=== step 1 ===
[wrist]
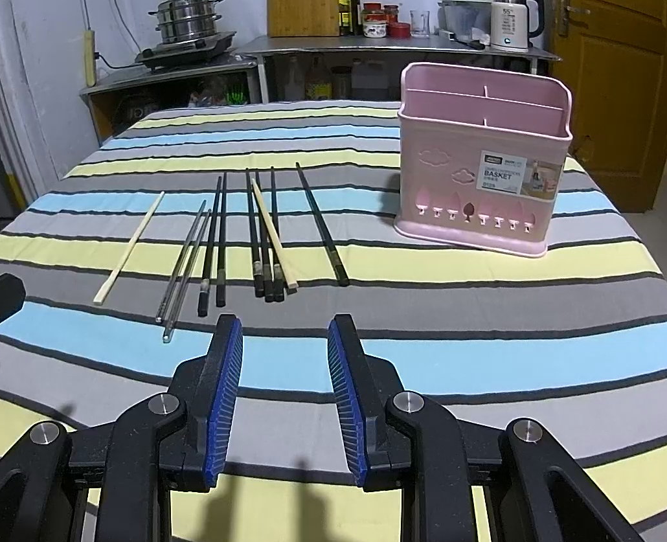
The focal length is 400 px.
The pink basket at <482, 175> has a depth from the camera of 30.1 cm.
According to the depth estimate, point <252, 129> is 60.3 cm from the camera.
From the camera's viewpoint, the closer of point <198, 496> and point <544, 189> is point <198, 496>.
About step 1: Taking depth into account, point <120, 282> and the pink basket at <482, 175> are 32.0 cm apart.
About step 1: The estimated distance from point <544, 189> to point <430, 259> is 11.4 cm.
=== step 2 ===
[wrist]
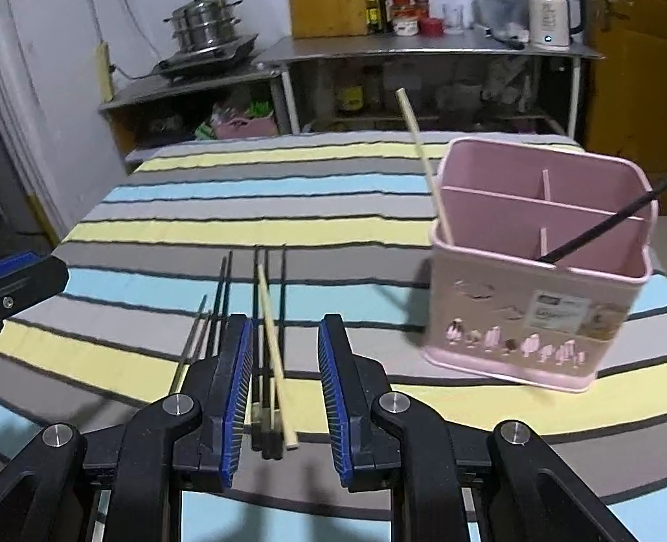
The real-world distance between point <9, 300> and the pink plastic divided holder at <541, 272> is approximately 26.6 cm.
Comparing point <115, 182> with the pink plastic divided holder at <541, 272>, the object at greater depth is point <115, 182>.
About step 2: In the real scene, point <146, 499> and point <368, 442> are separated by 4.3 cm, point to point.
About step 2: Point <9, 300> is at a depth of 12.7 cm.
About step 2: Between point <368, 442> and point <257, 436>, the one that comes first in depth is point <368, 442>.
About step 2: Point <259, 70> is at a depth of 116.5 cm.
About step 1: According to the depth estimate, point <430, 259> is 32.9 cm from the camera.
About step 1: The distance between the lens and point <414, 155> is 31.4 cm.
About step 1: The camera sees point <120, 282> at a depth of 31.5 cm.
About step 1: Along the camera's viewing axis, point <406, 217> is 35.5 cm out.
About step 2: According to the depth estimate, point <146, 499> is 5.4 cm from the camera.
